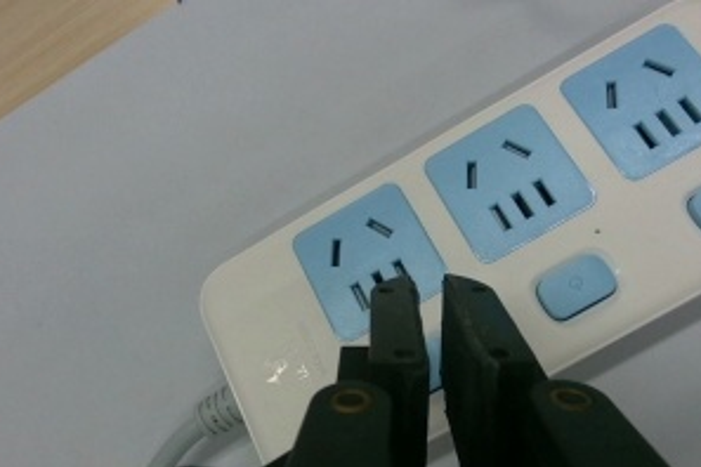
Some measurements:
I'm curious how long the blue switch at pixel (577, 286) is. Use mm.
18 mm, roughly.
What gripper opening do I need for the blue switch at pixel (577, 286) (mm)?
The blue switch at pixel (577, 286): about 12 mm.
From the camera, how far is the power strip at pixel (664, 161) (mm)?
About 127 mm.
